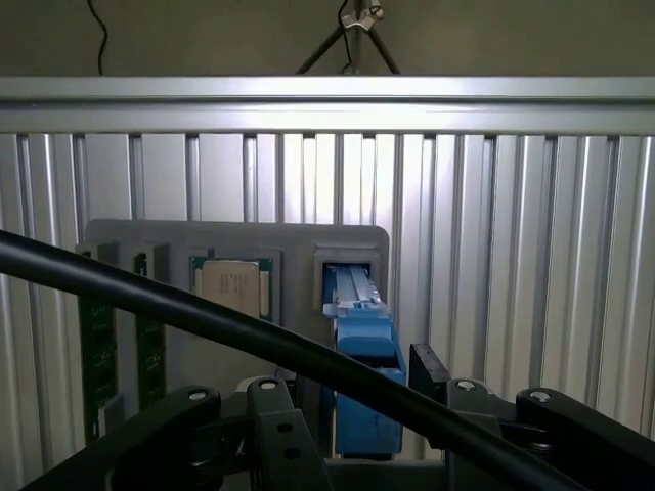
Along the camera's viewing axis, pixel (34, 152) is 10.9 inches out.
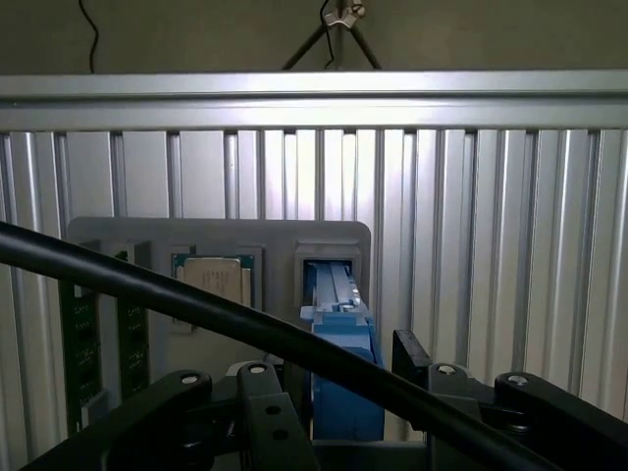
Along the camera's viewing axis, pixel (508, 223) is 10.3 inches out.
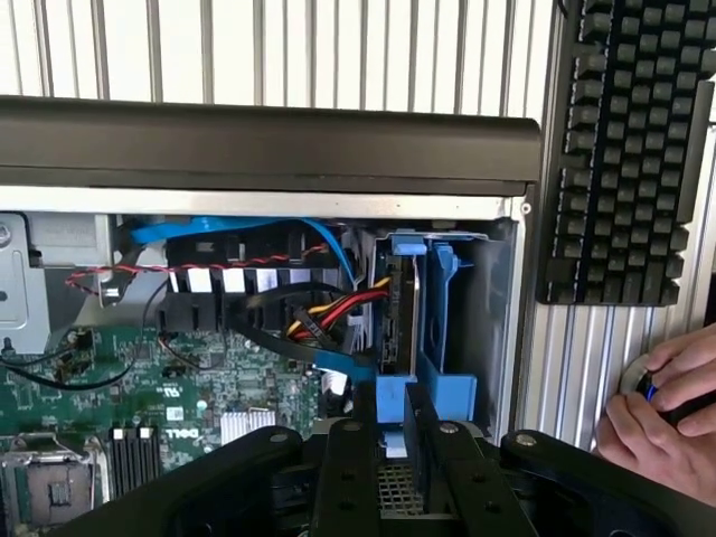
Along the camera's viewing axis, pixel (667, 399) is 15.1 inches out.
